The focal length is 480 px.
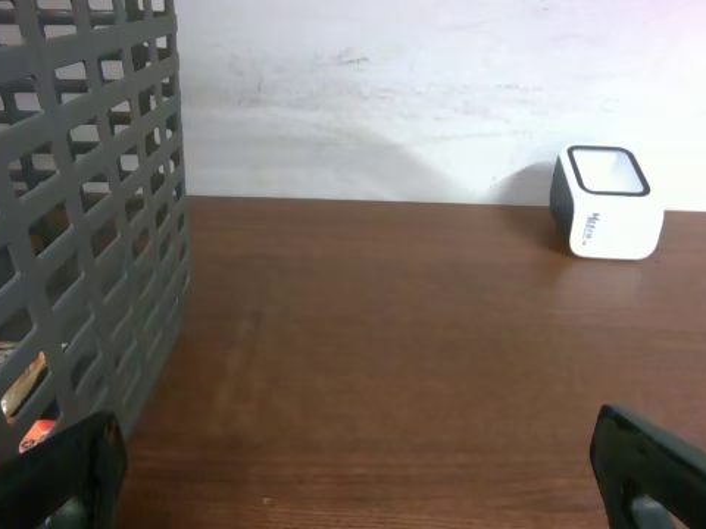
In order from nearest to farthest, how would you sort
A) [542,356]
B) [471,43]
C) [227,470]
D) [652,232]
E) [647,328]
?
[227,470], [542,356], [647,328], [652,232], [471,43]

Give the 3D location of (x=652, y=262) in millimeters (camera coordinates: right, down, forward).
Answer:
(315, -2, 494)

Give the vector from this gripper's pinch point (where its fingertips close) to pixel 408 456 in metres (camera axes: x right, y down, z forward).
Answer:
(0.033, 0.083, 0.194)

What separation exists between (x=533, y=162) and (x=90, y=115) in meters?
0.521

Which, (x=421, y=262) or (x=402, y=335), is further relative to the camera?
(x=421, y=262)

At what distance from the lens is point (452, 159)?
1.972ft

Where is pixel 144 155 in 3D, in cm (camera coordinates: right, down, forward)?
(-12.0, -6.3, 27.7)

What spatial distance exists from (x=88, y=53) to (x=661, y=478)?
23.9cm

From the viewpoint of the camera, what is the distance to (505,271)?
1.565ft

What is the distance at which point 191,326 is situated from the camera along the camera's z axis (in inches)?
15.64

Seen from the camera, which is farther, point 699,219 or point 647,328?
point 699,219

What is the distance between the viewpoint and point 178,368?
0.355 m

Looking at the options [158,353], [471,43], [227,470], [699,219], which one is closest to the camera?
[227,470]

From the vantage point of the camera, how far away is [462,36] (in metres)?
0.529

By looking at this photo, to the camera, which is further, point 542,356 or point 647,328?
point 647,328

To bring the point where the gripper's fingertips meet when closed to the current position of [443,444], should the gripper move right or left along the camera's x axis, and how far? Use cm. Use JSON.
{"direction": "right", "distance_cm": 5.6}

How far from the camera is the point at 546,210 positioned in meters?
0.606

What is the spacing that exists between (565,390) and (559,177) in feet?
0.940

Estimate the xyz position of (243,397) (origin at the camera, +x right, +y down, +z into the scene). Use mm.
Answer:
(-76, 92, 331)

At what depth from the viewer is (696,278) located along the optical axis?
0.469m

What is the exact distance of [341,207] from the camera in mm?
604

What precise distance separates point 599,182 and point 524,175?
0.120 meters

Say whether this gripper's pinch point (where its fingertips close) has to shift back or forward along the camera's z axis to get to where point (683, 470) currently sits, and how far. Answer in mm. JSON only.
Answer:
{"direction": "back", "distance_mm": 26}

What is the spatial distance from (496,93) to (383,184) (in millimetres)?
175

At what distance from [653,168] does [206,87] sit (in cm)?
56.2

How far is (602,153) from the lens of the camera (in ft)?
1.733

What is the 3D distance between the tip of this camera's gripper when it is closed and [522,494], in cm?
21.9
